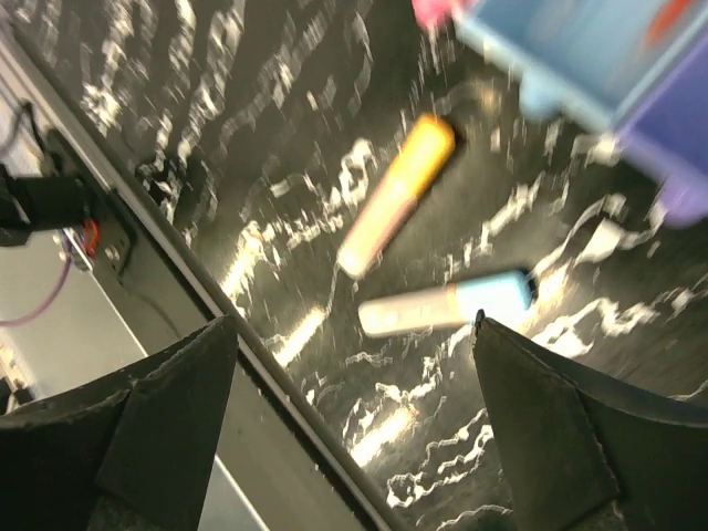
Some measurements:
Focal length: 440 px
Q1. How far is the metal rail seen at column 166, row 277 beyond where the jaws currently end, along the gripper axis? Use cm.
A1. About 20cm along the axis.

